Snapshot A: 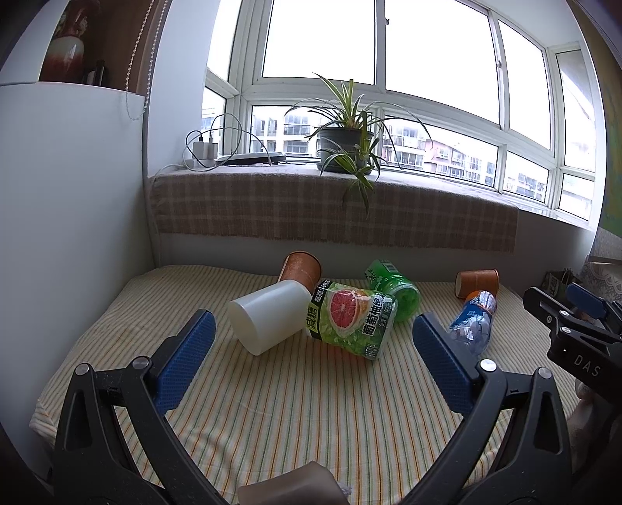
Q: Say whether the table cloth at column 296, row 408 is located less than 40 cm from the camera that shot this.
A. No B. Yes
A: B. Yes
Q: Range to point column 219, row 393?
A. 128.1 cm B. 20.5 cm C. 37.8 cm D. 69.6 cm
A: B. 20.5 cm
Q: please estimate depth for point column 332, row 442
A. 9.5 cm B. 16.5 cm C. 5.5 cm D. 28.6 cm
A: B. 16.5 cm
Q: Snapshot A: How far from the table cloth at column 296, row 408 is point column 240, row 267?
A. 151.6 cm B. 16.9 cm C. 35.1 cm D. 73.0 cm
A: C. 35.1 cm
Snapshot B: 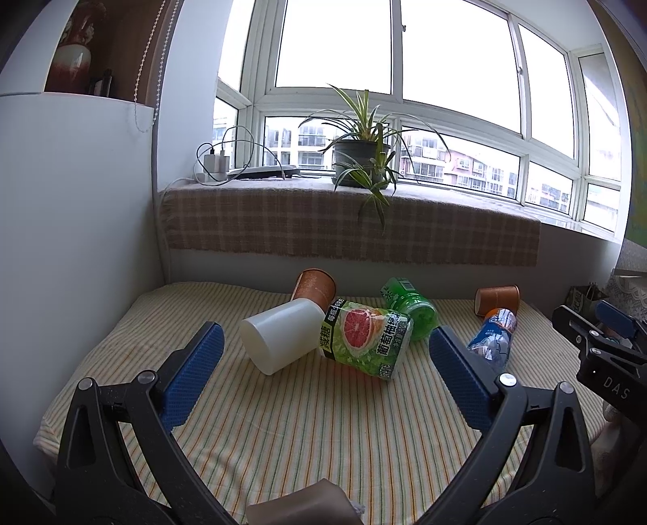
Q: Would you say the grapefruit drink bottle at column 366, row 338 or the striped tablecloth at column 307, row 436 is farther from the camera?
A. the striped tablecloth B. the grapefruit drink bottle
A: B. the grapefruit drink bottle
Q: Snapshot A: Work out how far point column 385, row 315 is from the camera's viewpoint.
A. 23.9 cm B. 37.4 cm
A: A. 23.9 cm
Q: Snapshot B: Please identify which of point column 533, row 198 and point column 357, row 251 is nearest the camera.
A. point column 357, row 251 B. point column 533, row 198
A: A. point column 357, row 251
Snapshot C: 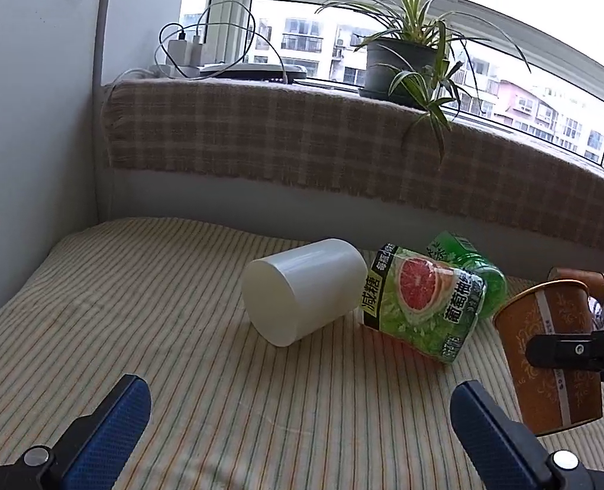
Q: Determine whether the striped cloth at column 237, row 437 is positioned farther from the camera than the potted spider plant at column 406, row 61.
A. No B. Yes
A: A. No
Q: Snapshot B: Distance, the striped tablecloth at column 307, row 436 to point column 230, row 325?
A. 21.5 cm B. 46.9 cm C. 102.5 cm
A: A. 21.5 cm
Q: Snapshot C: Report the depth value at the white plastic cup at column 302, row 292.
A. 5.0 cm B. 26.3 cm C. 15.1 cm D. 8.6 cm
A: B. 26.3 cm
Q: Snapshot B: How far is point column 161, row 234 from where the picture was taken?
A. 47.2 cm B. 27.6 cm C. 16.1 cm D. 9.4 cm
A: A. 47.2 cm
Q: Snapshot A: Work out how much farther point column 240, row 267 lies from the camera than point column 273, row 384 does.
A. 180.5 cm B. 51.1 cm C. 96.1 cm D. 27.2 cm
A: D. 27.2 cm
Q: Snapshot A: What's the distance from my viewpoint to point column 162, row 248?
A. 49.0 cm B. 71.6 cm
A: A. 49.0 cm
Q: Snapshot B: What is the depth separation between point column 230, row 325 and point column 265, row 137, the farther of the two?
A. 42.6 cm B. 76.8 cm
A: B. 76.8 cm
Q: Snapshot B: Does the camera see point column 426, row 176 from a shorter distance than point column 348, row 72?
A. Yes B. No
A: B. No
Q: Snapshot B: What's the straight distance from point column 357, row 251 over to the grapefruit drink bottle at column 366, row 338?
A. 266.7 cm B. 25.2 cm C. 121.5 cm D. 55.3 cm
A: B. 25.2 cm
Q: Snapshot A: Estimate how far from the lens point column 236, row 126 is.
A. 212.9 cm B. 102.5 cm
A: B. 102.5 cm
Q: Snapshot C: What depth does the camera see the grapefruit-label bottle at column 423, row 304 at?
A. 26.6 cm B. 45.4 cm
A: A. 26.6 cm
